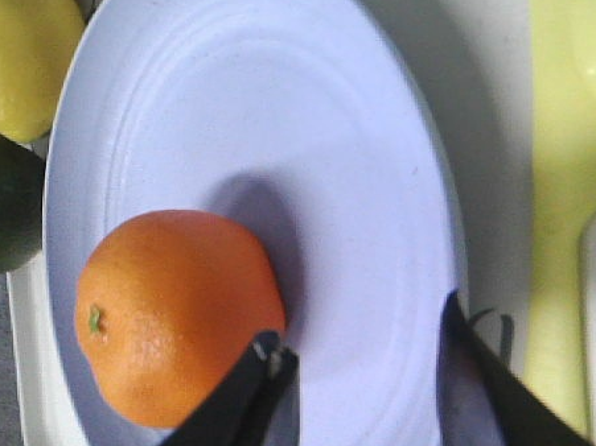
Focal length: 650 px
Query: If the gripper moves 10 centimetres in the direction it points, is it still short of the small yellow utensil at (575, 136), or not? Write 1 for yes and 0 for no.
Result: 0
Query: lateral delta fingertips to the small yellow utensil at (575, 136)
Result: 5.1 centimetres to the right
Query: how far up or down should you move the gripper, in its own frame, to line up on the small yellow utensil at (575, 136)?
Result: 3.0 centimetres up
